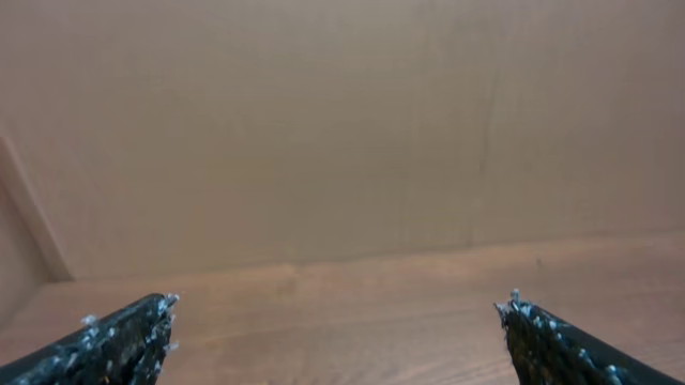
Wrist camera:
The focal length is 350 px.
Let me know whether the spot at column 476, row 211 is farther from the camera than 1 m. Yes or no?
No.

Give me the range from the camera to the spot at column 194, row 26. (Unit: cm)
50.9 cm.

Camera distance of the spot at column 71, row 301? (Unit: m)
0.656 m.

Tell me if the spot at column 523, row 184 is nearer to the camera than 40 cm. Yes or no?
No.

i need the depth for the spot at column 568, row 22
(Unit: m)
0.541 m.

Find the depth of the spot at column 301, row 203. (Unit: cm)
65.9 cm.

